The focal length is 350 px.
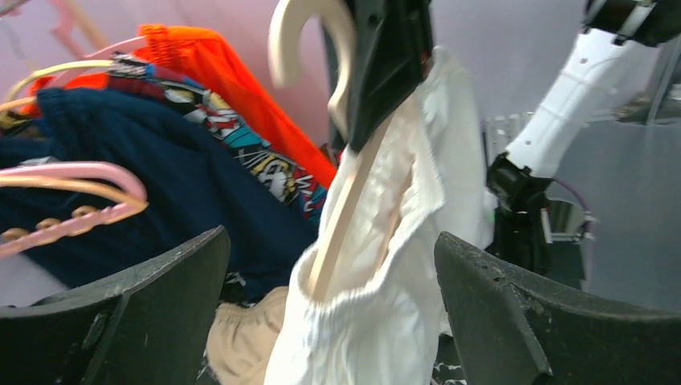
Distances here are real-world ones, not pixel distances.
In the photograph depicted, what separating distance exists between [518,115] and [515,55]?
149 millimetres

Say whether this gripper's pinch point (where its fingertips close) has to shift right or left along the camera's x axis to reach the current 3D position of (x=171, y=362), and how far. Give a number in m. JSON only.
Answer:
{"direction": "left", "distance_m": 0.045}

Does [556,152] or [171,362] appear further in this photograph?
[556,152]

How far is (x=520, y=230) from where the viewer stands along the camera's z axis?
22.59 inches

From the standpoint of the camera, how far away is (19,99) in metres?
0.484

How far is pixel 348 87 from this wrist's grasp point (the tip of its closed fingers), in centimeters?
11.3

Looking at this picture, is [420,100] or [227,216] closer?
[420,100]

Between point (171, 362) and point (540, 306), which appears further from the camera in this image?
point (171, 362)

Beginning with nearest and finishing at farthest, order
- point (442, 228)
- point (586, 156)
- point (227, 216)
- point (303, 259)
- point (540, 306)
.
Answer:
1. point (540, 306)
2. point (303, 259)
3. point (442, 228)
4. point (227, 216)
5. point (586, 156)

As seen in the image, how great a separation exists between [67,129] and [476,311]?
1.696ft

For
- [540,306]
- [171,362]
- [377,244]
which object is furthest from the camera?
[377,244]

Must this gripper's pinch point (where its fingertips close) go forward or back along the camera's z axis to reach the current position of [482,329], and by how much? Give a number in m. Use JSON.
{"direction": "back", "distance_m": 0.047}

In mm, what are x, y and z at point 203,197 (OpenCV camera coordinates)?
(-203, 3, 539)

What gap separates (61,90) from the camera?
0.423 meters

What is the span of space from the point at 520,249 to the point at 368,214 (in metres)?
0.403

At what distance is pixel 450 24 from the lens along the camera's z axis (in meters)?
0.672

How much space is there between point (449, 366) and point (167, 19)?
879 millimetres

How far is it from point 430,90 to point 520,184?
0.878ft

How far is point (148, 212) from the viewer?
55.2 centimetres

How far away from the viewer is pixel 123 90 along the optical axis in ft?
1.524

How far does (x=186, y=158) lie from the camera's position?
484mm

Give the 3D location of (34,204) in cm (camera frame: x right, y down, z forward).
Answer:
(-44.1, 1.3, 50.3)

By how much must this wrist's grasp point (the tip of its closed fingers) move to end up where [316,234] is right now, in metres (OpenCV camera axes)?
(-0.031, 0.057, 0.520)

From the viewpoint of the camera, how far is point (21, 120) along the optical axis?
0.499 m

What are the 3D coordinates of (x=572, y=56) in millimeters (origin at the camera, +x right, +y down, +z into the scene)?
(306, -179, 440)

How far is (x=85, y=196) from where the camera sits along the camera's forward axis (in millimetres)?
486

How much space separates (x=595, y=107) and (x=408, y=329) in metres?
0.395
